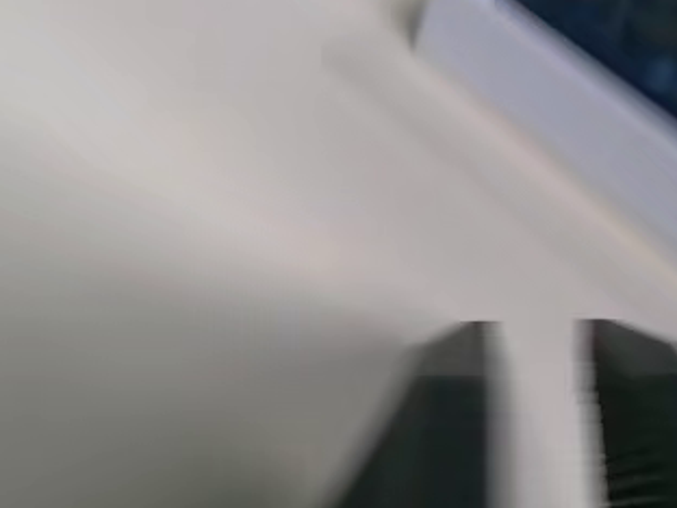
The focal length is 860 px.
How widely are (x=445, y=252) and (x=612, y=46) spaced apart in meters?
0.057

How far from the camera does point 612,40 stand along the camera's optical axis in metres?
0.154

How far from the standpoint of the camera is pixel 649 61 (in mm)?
153

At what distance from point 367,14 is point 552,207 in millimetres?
48

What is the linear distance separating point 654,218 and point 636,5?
4.8 cm

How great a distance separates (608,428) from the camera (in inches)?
3.10

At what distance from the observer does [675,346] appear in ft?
0.280

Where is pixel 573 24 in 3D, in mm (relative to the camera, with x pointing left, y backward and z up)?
(-44, -154, 42)

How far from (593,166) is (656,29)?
36 millimetres

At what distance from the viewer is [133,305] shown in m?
0.112

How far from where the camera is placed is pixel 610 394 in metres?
0.080

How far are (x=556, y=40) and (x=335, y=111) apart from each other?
0.136 feet

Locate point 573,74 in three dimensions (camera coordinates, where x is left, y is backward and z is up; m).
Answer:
(-0.040, -0.141, 0.030)

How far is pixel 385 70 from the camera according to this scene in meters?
0.147

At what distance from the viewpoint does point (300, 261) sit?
0.121 meters

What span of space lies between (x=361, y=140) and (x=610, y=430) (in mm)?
72

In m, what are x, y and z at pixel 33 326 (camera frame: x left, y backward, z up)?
(0.036, -0.108, -0.009)

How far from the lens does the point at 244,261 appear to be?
4.69 inches
